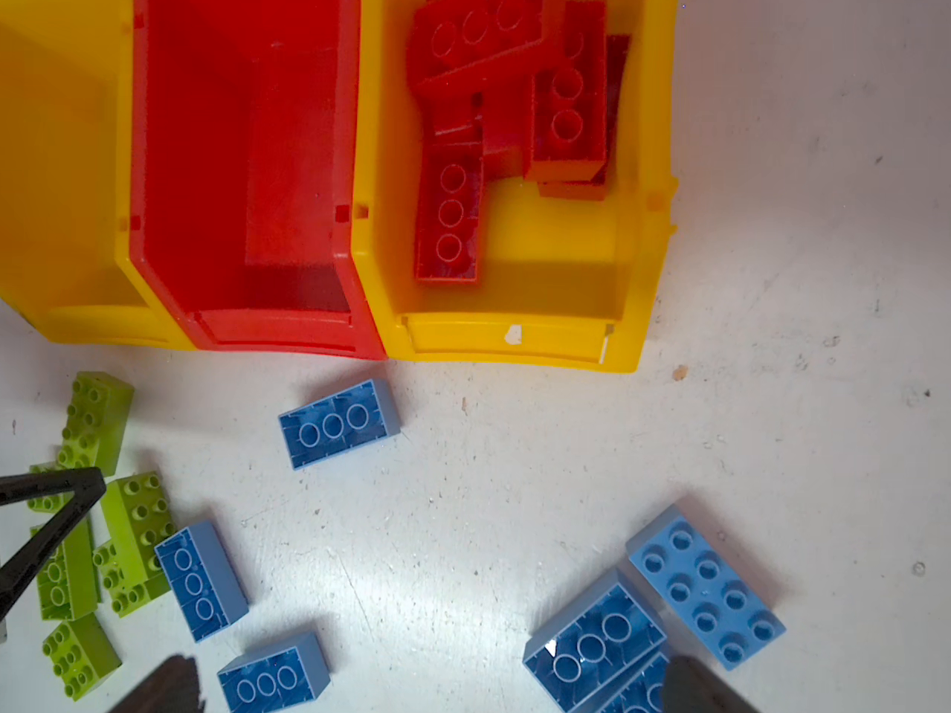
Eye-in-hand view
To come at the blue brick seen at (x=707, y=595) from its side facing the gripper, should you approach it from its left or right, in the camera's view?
Left
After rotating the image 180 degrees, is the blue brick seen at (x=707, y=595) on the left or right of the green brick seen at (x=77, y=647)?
Left
